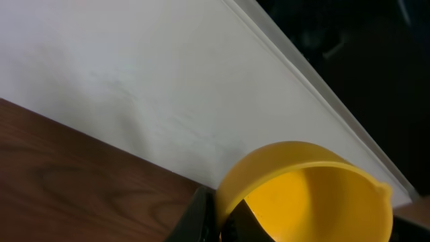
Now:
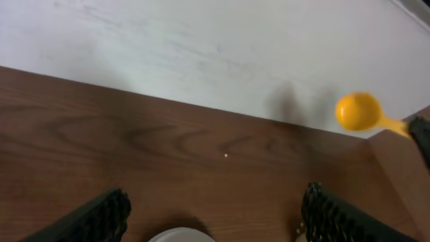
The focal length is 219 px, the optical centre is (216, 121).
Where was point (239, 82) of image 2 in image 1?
[222, 163]
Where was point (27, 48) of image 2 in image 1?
[46, 95]
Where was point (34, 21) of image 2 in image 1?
[66, 79]
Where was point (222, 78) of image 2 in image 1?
[208, 157]
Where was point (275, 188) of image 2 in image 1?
out of view
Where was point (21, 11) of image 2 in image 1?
[60, 70]
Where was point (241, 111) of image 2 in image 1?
[217, 187]
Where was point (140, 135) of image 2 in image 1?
[120, 196]
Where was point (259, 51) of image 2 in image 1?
[246, 144]
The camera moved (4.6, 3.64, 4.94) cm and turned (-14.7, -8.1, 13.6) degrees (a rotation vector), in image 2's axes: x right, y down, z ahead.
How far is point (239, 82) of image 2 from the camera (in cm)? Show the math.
Match in image 1: (222, 163)
Lens distortion: small
With the camera's turn undone = (222, 163) rotated by (14.7, 8.1, -13.6) degrees = (256, 101)
Shift in y = 101 - 82 = 19 px
Pixels from centre = 101 - 121 = -20 px
Depth = (focal length * move down - pixels from centre * move ahead) / shift = (219 * 3.64 - (-20) * 4.94) / 19 = (797.16 - (-98.8)) / 19 = 895.96 / 19 = 47.2 cm
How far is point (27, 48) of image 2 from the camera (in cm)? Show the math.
Match in image 1: (46, 95)
Lens distortion: small
With the camera's turn undone = (46, 95) rotated by (14.7, 8.1, -13.6) degrees = (78, 77)
Shift in x = 78 - 27 = 51 px
Pixels from centre = 78 - 216 = -138 px
Depth = (focal length * move right - pixels from centre * move ahead) / shift = (219 * 4.6 - (-138) * 4.94) / 51 = (1007.4 - (-681.72)) / 51 = 1689.12 / 51 = 33.1 cm
